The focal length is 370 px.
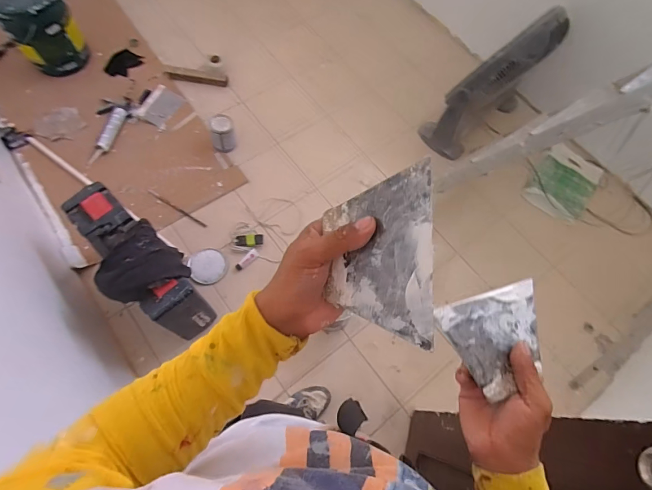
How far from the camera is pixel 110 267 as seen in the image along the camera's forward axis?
1.080m

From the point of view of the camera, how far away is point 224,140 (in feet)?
5.941

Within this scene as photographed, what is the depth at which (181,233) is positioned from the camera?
1.682 metres

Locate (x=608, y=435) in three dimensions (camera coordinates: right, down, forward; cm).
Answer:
(37.7, 25.4, 49.4)

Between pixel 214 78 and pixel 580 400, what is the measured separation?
2.346 m

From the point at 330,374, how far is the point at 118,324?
2.933ft

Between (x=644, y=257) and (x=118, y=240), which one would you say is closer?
(x=118, y=240)

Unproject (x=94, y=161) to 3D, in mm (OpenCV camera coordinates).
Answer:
(-1147, -415, 1834)

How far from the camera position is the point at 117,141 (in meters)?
1.871

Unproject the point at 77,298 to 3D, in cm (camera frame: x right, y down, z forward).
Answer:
(-100.6, 21.8, 149.8)

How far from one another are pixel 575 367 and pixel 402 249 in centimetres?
179.2

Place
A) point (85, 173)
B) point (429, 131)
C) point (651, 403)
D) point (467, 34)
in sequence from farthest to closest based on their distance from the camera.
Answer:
point (467, 34), point (429, 131), point (85, 173), point (651, 403)

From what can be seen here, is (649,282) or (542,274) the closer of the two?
(649,282)

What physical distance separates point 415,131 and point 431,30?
0.795m

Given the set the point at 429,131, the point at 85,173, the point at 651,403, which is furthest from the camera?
the point at 429,131

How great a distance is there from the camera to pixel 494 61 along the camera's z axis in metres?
1.505

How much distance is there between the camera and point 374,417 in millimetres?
1350

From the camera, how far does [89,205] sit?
123.5 centimetres

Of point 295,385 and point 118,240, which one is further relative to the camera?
point 295,385

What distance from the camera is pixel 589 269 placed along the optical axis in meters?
1.712

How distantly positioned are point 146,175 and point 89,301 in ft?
2.117

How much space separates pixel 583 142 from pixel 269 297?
216.1 centimetres

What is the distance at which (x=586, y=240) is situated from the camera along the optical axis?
173.0cm
